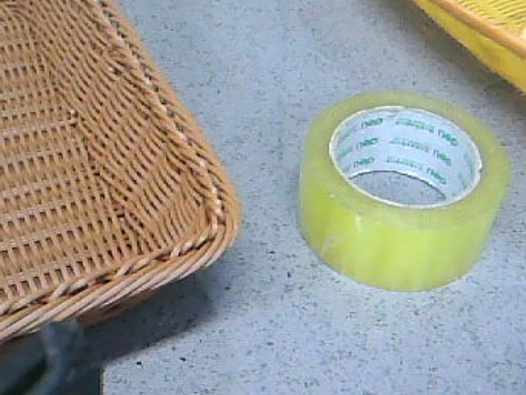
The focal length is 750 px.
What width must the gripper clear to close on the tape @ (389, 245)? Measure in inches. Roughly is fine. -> 4 in
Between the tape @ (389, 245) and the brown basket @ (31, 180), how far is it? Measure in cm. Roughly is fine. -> 19 cm
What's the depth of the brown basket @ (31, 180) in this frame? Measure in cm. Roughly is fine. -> 41 cm
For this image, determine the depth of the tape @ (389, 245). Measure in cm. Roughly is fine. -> 37 cm
